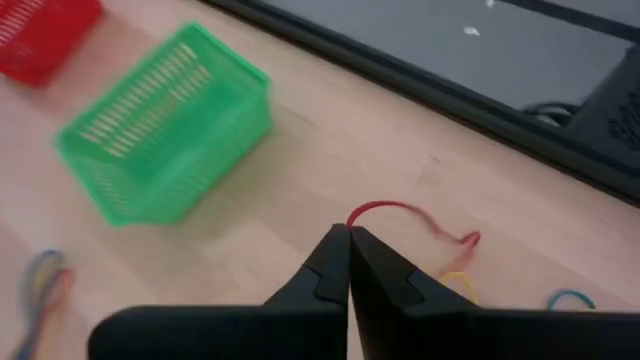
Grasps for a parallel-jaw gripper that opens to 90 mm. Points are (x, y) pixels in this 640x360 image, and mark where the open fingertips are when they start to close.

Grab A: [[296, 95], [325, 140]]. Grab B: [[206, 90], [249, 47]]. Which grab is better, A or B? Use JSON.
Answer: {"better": "B", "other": "slips"}

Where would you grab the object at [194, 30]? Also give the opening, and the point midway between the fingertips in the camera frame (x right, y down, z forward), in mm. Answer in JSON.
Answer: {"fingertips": [[230, 110], [282, 70]], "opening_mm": 57, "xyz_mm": [-55, -77, 275]}

